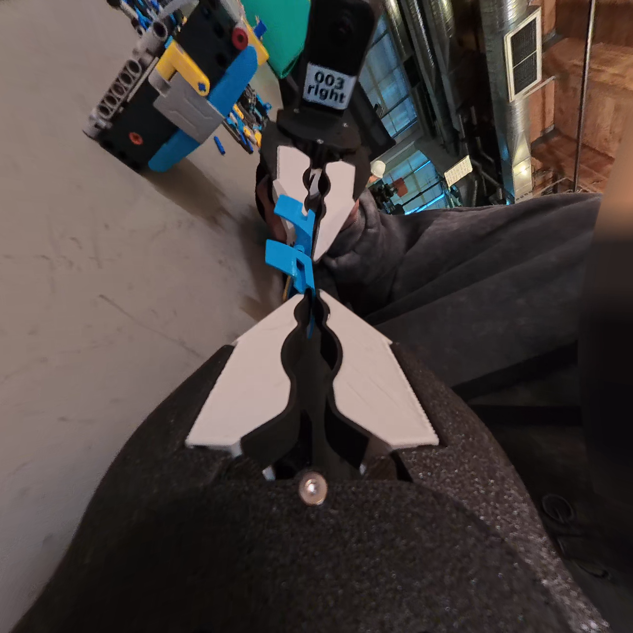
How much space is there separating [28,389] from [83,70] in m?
0.232

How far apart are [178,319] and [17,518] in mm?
99

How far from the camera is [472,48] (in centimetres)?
389.0

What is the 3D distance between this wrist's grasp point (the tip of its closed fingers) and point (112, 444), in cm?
11.4

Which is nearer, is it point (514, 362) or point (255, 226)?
point (514, 362)

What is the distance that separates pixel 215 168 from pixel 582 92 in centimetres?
403.1

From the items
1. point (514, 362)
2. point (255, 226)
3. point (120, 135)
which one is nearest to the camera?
point (120, 135)

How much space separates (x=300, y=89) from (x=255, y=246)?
0.456 feet

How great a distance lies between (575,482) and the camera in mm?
193

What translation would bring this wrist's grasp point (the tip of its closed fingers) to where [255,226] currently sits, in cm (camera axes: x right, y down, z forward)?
(-7.0, -8.8, 14.9)

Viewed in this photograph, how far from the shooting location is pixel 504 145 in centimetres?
372.0

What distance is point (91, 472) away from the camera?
0.097 metres

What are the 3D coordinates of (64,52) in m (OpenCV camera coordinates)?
(-0.173, -0.181, 0.182)

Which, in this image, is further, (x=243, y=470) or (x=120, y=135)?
(x=120, y=135)

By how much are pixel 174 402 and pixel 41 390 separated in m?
0.064

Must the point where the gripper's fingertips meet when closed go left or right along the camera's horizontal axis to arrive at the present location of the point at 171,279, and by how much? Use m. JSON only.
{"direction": "left", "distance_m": 0.092}

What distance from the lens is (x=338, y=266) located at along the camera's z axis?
36.3 centimetres

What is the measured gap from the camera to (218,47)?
145 millimetres

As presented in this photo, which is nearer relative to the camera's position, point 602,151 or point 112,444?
point 112,444

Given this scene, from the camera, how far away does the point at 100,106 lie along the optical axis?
0.157 metres

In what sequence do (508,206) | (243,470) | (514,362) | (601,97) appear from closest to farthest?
1. (243,470)
2. (514,362)
3. (508,206)
4. (601,97)

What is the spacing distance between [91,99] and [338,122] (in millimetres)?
184

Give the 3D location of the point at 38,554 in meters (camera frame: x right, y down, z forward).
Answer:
(-0.083, 0.071, 0.079)

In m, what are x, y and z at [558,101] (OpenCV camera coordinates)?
(3.095, -2.750, 3.389)

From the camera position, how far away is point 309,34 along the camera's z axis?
0.600 feet

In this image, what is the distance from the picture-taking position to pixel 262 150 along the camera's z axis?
7.77 inches

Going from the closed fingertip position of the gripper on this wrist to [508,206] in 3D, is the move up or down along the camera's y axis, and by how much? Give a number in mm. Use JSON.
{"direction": "up", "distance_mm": 121}
